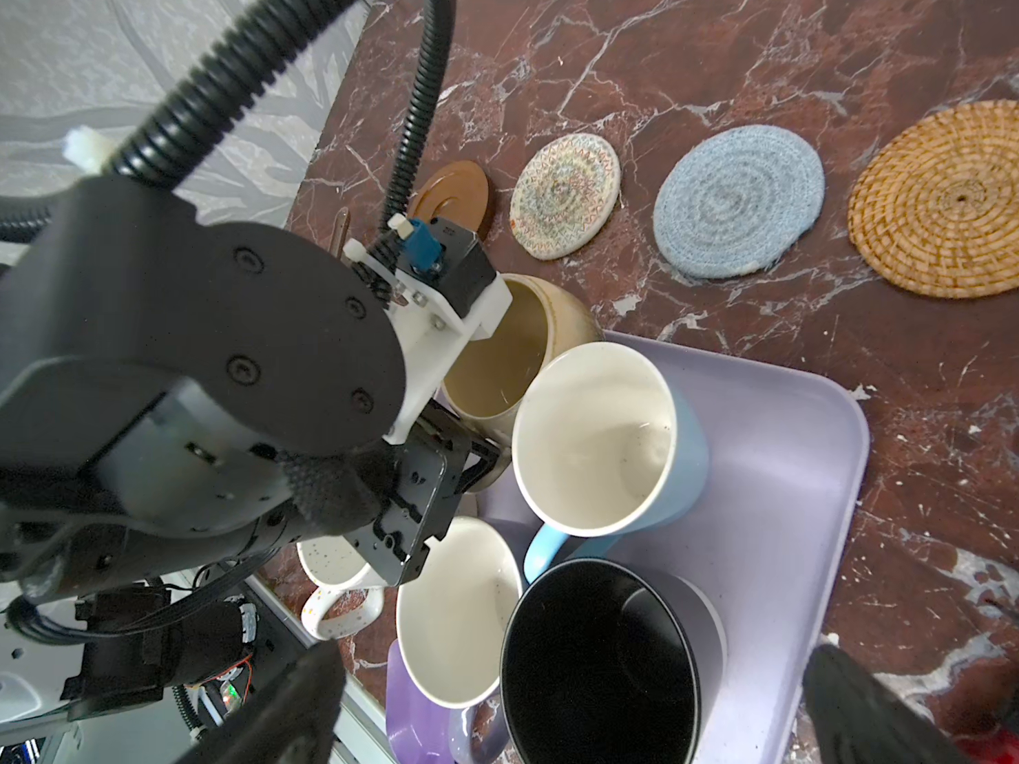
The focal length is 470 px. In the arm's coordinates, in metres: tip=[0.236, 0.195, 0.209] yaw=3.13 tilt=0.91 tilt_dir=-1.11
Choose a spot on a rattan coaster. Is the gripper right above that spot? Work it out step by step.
Rattan coaster: at (980, 195)
Where the gripper would land: (742, 596)
Error right in the image ~ 0.143 m
Error up in the image ~ 0.189 m
Image right, in the arm's axes = (cos(yaw), sin(yaw)) = (cos(3.13), sin(3.13)) = (-1.000, 0.012)
Image up, in the arm's axes = (-sin(yaw), cos(yaw)) = (-0.012, -1.000)
Move = error right * image right + error up * image up = 0.143 * (-1.000, 0.012) + 0.189 * (-0.012, -1.000) = (-0.145, -0.187) m
Target = tip + move = (0.236, 0.195) + (-0.145, -0.187) = (0.091, 0.008) m
Length of the move = sqrt((-0.145)**2 + (-0.187)**2) = 0.237 m
Lined up (within 0.02 m)? 0.237 >= 0.02, so no
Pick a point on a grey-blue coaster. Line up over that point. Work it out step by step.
Grey-blue coaster: at (742, 190)
Where the gripper would land: (742, 596)
Error right in the image ~ 0.029 m
Error up in the image ~ 0.237 m
Image right, in the arm's axes = (cos(yaw), sin(yaw)) = (cos(3.13), sin(3.13)) = (-1.000, 0.012)
Image up, in the arm's axes = (-sin(yaw), cos(yaw)) = (-0.012, -1.000)
Move = error right * image right + error up * image up = 0.029 * (-1.000, 0.012) + 0.237 * (-0.012, -1.000) = (-0.032, -0.237) m
Target = tip + move = (0.236, 0.195) + (-0.032, -0.237) = (0.204, -0.042) m
Length of the move = sqrt((-0.032)**2 + (-0.237)**2) = 0.239 m
Lined up to begin with (within 0.02 m)? 0.239 >= 0.02, so no
